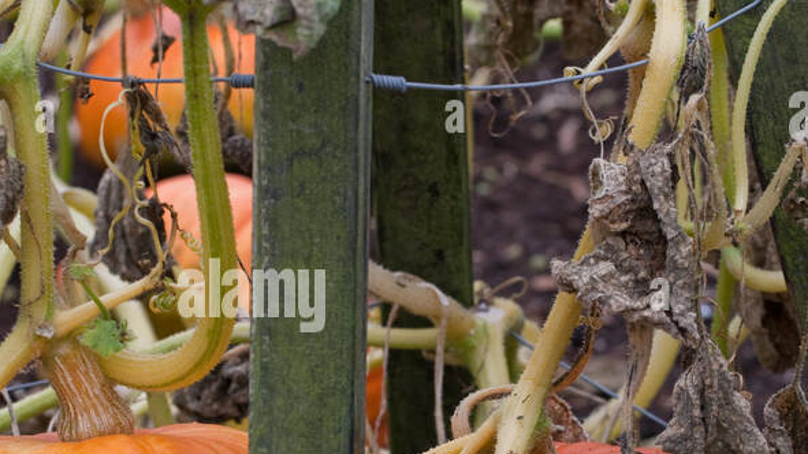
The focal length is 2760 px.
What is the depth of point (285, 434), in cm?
144.8
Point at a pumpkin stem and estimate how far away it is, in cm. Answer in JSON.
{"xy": [82, 380], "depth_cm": 158.7}
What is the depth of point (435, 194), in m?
1.801
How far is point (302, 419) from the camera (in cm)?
144.6
